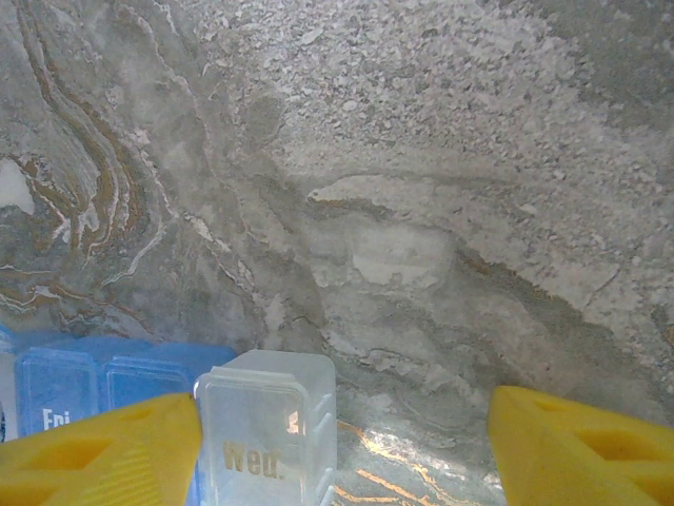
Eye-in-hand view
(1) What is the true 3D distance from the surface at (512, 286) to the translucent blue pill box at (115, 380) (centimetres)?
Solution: around 10.0 cm
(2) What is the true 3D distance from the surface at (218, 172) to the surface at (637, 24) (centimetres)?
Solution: around 10.1 cm
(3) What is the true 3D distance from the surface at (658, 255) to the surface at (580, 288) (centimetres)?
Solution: around 1.6 cm
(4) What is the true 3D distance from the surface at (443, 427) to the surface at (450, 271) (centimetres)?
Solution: around 3.9 cm
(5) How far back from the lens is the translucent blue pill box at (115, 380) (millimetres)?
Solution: around 104 mm
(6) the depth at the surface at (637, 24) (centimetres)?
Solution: around 8.2 cm
